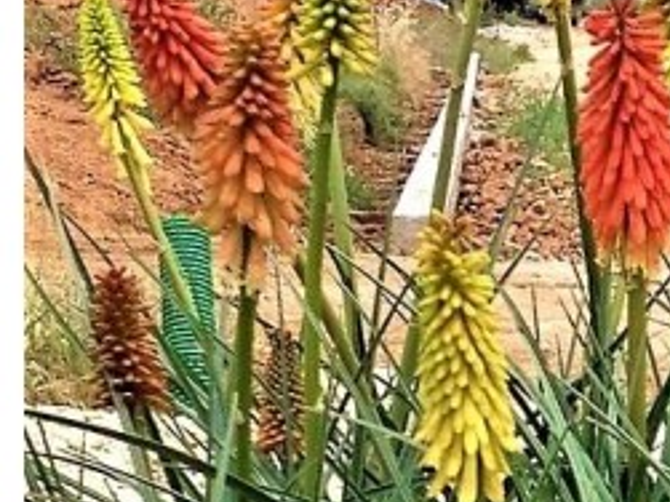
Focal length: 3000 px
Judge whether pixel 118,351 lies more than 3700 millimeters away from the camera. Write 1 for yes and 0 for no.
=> 0
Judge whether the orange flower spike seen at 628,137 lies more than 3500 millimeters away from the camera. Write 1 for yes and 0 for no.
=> 0
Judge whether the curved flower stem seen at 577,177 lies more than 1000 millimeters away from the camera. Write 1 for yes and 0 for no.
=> 1
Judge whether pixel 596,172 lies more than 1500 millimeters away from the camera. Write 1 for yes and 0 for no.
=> 1
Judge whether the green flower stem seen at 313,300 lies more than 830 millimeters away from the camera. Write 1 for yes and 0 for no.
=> 1
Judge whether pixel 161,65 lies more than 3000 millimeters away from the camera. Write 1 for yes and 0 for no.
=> 0
